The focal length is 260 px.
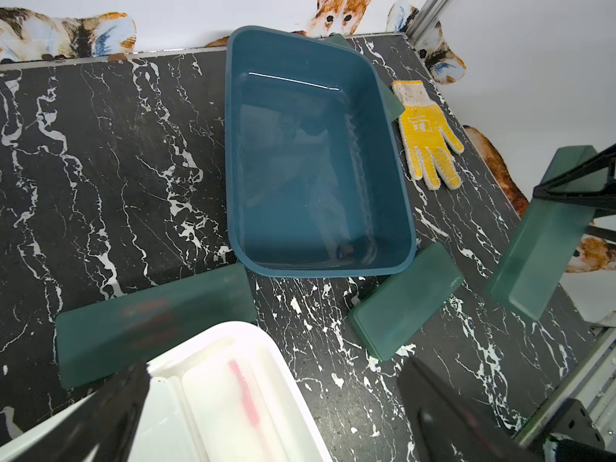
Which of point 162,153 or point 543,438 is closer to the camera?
point 162,153

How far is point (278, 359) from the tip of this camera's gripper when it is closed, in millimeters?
175

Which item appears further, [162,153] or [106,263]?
[162,153]

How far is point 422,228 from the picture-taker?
1.559 ft

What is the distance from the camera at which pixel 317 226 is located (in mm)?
392

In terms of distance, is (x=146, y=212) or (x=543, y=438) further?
(x=543, y=438)

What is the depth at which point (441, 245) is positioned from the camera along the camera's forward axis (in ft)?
1.461

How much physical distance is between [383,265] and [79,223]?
38.1cm

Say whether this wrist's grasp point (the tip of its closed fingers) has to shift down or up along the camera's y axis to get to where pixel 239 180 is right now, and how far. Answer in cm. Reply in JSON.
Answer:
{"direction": "up", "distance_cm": 11.6}

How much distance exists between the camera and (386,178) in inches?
16.02

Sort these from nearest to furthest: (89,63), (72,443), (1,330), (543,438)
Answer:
1. (72,443)
2. (1,330)
3. (89,63)
4. (543,438)

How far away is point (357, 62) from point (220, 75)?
0.230 meters

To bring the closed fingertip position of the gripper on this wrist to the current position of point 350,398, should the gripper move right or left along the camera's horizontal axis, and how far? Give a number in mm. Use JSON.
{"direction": "right", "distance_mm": 64}

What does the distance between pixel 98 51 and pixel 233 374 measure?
48.1 centimetres

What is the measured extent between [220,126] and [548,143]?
2.099 feet

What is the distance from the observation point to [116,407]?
7.0 cm

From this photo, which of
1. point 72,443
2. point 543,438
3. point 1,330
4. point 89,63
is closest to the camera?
point 72,443

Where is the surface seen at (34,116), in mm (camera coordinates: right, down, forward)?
(-349, -137, 286)

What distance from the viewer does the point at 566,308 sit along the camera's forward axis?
0.547 meters

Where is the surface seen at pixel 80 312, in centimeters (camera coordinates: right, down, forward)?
(-22.9, 7.7, 23.5)

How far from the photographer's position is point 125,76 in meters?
0.347

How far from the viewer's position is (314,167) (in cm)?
41.9

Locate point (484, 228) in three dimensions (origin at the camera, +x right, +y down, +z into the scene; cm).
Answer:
(32.6, -0.4, 53.2)

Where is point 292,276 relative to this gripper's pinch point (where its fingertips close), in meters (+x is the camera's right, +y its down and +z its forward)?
(-0.007, -0.002, 0.189)

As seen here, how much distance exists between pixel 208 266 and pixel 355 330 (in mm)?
216

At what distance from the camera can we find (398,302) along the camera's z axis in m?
0.384

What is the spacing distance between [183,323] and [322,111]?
15.01 inches
